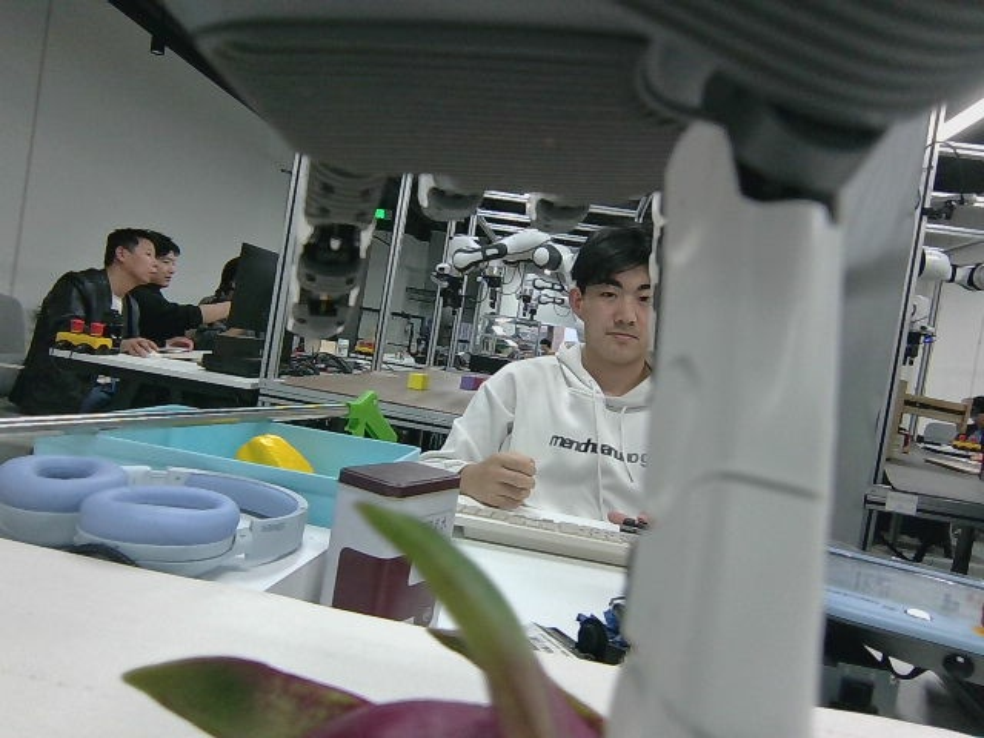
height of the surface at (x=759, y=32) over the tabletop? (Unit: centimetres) 18.7
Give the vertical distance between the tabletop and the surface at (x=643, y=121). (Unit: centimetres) 18.6
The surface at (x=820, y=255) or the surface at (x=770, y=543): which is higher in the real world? surface at (x=820, y=255)
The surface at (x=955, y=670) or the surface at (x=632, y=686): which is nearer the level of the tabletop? surface at (x=955, y=670)
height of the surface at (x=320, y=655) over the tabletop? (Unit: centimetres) 0.0
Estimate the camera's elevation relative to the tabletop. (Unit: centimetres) 15.3
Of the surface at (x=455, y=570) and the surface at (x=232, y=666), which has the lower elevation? surface at (x=232, y=666)
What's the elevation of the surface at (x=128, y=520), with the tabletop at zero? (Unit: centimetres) 2.5
